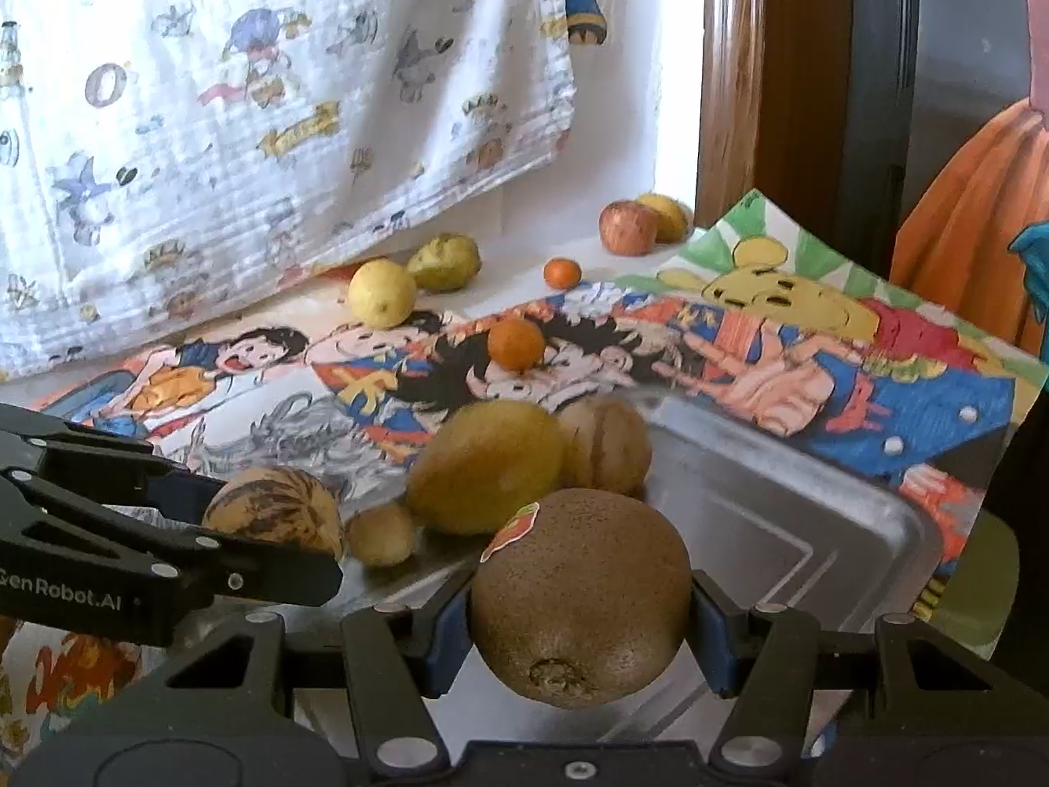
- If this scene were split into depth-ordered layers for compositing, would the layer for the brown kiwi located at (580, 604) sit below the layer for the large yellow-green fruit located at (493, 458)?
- No.
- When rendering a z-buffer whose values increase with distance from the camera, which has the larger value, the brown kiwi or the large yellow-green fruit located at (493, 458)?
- The large yellow-green fruit.
